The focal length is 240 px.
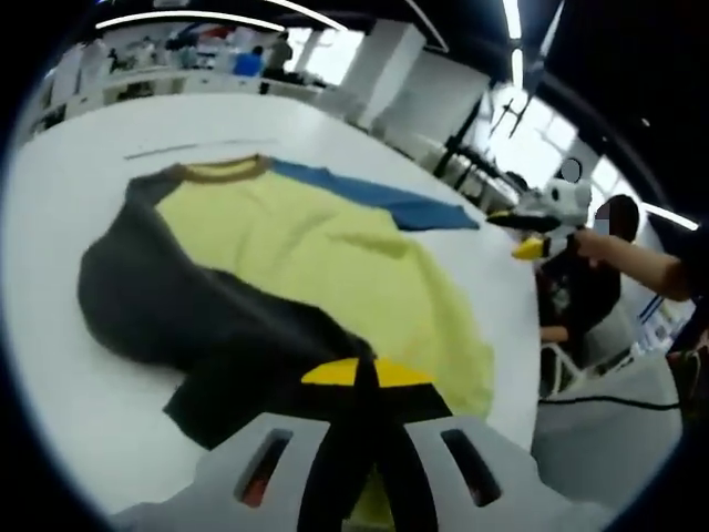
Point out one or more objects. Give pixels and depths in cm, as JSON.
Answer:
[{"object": "garment", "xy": [332, 255], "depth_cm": 21.0}]

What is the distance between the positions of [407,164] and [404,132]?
169.82 inches

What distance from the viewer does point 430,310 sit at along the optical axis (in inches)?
7.67

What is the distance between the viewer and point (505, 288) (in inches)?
12.67

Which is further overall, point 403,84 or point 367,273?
point 403,84

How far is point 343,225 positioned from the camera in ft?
0.806

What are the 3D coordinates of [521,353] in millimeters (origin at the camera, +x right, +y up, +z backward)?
(190, -112, -221)

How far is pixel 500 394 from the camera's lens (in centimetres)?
16.5

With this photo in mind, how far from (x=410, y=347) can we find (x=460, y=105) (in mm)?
4828

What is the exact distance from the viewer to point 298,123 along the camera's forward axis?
1.778 feet

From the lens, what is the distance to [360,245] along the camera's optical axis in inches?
9.27

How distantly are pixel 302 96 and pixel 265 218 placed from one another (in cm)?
266.3

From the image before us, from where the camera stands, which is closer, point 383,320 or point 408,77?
point 383,320

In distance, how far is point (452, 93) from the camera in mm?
3474

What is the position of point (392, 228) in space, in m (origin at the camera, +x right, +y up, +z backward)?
(0.032, 0.035, -0.263)

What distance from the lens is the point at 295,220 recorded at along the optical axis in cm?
21.9

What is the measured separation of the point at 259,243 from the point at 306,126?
0.500 meters

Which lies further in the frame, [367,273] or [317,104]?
[317,104]
